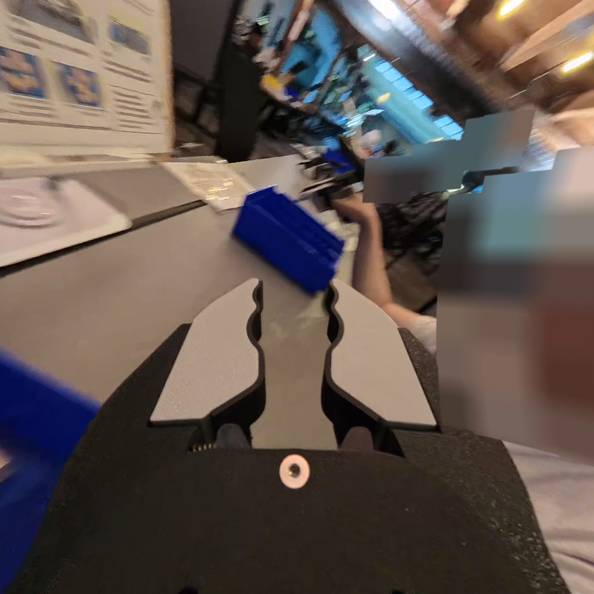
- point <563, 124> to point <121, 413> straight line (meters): 6.73
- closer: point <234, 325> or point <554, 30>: point <234, 325>
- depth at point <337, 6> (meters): 4.34
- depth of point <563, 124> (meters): 4.15
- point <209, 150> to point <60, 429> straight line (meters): 3.23
